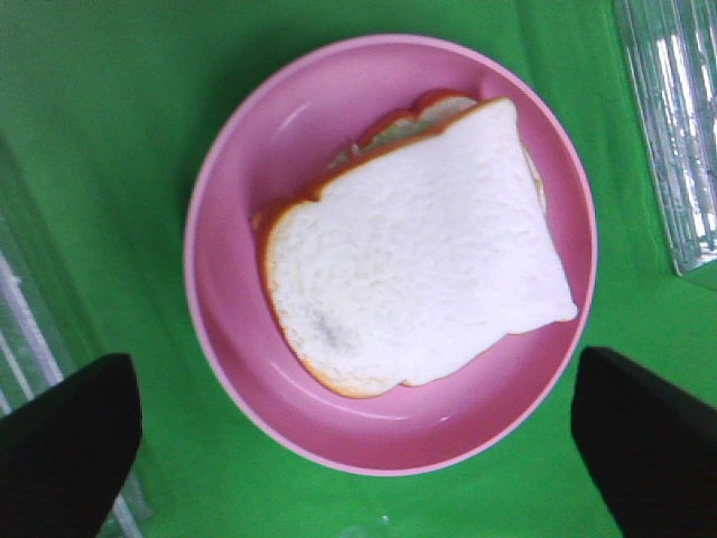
If you set the plate at (x=292, y=126) next to the bread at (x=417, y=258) on a table, which would be smaller? -> The bread
Answer right or left: where is the bread relative to the plate at (x=292, y=126) in the photo? -> Right
To place the bread at the plate at (x=292, y=126), would a person move it down or up in the picture? -> Up
